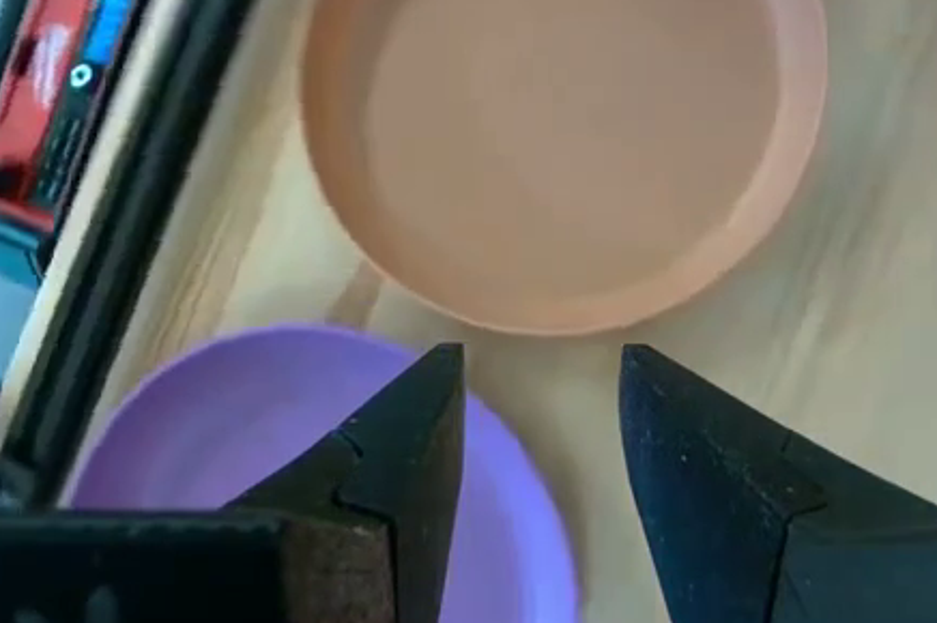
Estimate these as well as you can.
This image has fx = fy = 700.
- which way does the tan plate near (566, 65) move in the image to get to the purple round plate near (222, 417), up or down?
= down
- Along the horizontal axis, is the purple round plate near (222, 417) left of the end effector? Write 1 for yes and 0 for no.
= 1
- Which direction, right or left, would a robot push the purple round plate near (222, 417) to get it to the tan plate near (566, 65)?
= right
